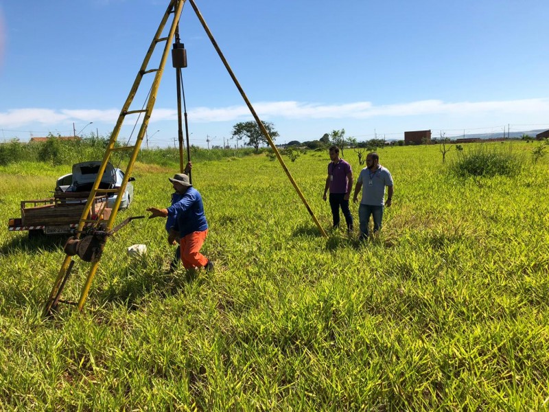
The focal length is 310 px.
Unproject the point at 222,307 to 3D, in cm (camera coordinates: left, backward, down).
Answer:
(57, -349, 113)

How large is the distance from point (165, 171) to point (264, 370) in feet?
77.5

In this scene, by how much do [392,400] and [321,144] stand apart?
56.1 meters

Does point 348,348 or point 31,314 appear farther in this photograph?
point 31,314

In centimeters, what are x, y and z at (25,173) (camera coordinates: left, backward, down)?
(1319, -1666, -172)

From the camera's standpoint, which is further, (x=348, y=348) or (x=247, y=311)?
(x=247, y=311)

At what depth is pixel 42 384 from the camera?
2.31 meters

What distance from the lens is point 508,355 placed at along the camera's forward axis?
2.43 meters

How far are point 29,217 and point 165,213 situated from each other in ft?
11.7

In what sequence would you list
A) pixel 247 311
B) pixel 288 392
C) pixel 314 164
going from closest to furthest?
pixel 288 392, pixel 247 311, pixel 314 164

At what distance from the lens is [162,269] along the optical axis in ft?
14.1

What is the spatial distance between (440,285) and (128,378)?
318cm

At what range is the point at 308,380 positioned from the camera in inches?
91.4

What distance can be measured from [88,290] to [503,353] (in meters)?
3.77

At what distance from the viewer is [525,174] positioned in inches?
431

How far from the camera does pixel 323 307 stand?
3.09 m

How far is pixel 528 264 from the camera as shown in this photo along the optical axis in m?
3.92

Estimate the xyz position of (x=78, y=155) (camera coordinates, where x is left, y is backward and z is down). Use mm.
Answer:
(13960, -22438, -3594)

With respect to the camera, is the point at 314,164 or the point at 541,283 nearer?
the point at 541,283

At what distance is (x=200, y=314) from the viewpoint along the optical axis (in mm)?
3209

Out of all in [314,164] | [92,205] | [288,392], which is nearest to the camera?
[288,392]

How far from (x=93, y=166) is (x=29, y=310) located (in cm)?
552

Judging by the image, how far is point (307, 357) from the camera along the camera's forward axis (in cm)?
255
